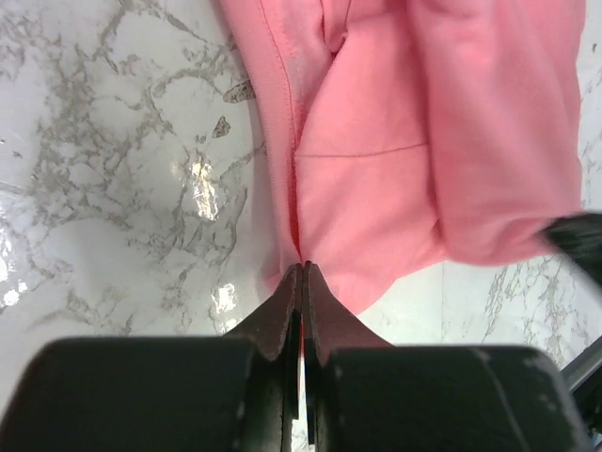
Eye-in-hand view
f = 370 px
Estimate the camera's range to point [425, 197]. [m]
Approx. 0.195 metres
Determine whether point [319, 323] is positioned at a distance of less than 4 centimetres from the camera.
No
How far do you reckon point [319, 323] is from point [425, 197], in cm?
Approx. 13.0 centimetres
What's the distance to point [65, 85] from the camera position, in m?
Approx. 0.110 metres
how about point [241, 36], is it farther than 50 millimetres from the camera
Yes
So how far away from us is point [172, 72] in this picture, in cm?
Approx. 12.6 centimetres
